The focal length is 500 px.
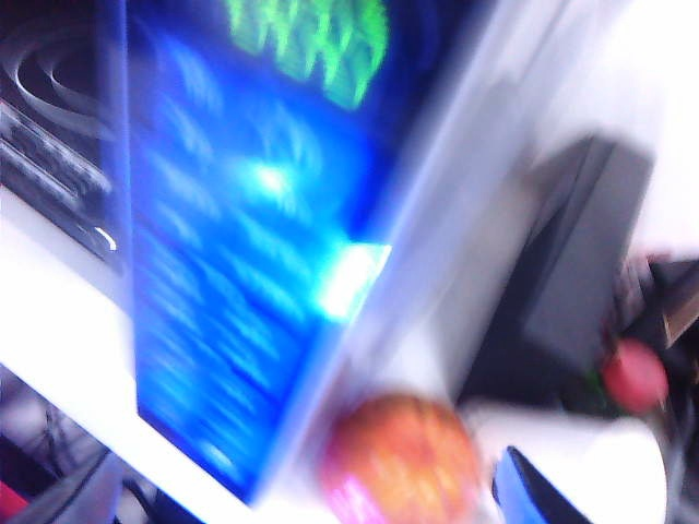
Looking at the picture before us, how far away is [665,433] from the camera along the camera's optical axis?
0.274 metres

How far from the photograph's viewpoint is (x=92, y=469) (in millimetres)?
86

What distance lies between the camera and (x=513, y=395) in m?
0.283

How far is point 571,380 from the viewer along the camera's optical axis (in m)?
0.258

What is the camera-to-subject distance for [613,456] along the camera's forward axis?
0.226 meters

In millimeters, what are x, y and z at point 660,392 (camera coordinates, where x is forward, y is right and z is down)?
(258, 157, 68)

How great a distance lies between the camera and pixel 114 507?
0.086m

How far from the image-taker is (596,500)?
0.218 metres

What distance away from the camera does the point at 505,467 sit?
9.1 centimetres

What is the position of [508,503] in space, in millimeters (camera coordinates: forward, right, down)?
(87, 26, 42)

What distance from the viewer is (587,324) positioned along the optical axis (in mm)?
268

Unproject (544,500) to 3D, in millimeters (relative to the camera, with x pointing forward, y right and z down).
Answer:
(80, 30, 39)
